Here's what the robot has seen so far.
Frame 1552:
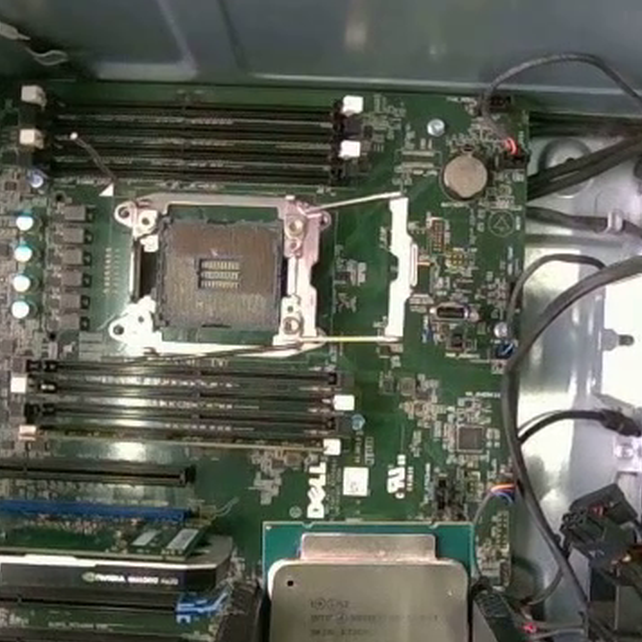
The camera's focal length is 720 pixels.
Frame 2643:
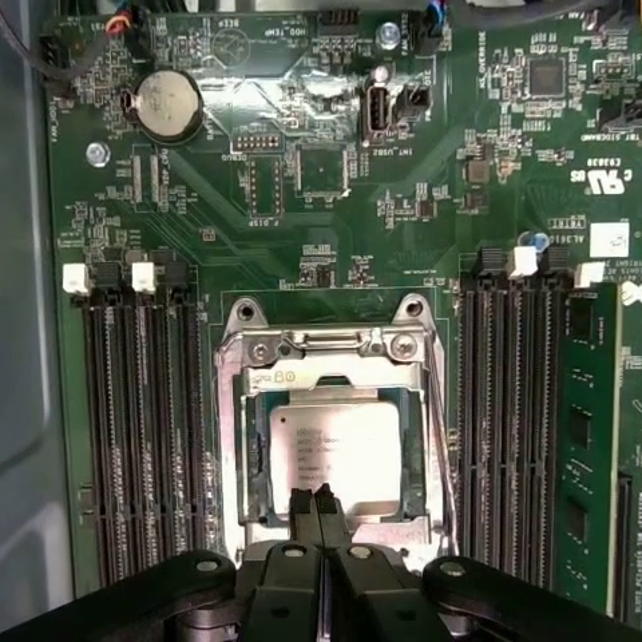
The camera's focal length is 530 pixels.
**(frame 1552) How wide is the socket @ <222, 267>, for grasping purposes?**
8.6 centimetres.

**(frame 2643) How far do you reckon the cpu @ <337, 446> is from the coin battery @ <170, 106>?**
12.1 centimetres.

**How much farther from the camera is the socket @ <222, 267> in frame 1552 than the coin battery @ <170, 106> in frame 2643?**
17.1 centimetres.

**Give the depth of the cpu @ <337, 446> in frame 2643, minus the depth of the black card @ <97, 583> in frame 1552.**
-9.8 centimetres.

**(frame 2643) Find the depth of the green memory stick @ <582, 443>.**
16.4 centimetres.

